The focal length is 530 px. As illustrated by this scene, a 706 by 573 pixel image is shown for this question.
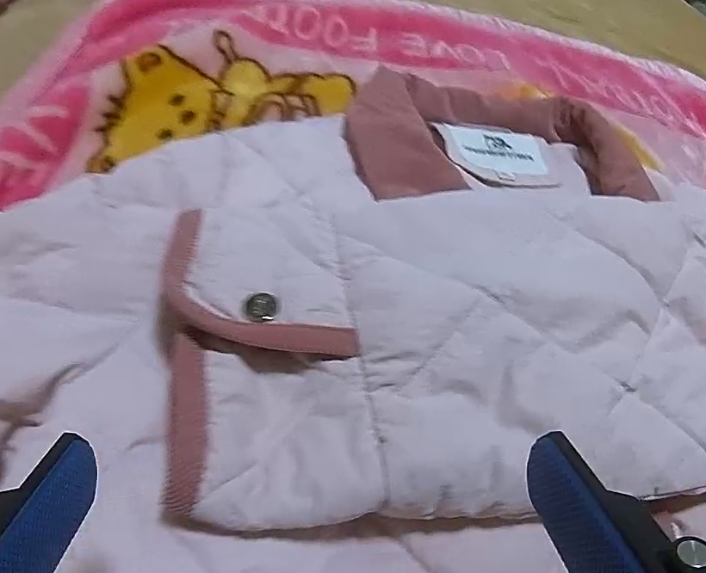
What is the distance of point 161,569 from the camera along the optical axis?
154 millimetres

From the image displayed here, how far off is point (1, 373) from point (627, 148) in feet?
1.395

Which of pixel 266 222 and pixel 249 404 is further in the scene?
pixel 266 222

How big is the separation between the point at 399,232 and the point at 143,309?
0.123 meters

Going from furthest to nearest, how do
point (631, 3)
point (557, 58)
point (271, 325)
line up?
point (631, 3), point (557, 58), point (271, 325)

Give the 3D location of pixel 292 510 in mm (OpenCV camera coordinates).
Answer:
(-20, 76, 167)

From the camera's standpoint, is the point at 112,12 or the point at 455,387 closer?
the point at 455,387

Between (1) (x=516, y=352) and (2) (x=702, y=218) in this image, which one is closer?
(1) (x=516, y=352)

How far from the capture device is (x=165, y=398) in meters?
0.198

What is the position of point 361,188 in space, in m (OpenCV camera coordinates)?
(0.005, -0.056, 0.303)

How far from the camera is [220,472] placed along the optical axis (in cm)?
16.7

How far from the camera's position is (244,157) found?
0.305m

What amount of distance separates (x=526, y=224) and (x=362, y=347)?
11.3cm

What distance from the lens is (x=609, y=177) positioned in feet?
1.126

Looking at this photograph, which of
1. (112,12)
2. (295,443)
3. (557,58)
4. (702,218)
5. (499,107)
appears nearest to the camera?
(295,443)

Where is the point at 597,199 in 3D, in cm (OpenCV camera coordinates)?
(14.2, -5.0, 28.2)

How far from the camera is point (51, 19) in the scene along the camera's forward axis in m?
0.527

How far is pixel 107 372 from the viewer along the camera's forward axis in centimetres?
19.9

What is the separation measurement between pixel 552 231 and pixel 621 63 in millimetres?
471

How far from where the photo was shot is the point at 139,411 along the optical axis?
0.191 meters

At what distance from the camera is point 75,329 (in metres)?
0.214

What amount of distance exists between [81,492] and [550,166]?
36.6cm

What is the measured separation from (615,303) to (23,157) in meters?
0.393
